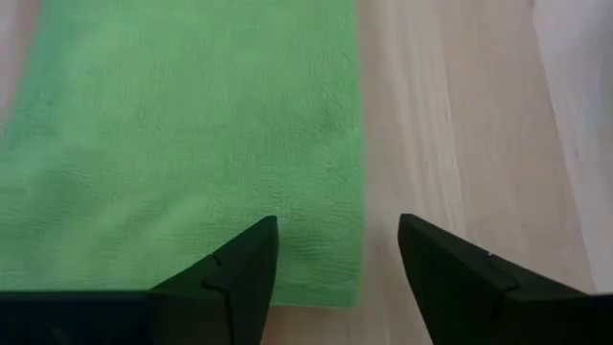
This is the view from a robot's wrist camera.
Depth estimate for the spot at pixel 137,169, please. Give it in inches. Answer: The depth is 5.1 in.
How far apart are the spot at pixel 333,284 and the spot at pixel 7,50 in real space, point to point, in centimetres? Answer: About 18.5 cm apart.
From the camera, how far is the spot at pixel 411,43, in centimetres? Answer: 14.9 cm, roughly.
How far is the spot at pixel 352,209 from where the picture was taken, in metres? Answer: I'd say 0.125 m.
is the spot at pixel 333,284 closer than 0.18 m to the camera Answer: Yes.
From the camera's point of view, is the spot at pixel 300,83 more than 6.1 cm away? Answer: Yes.
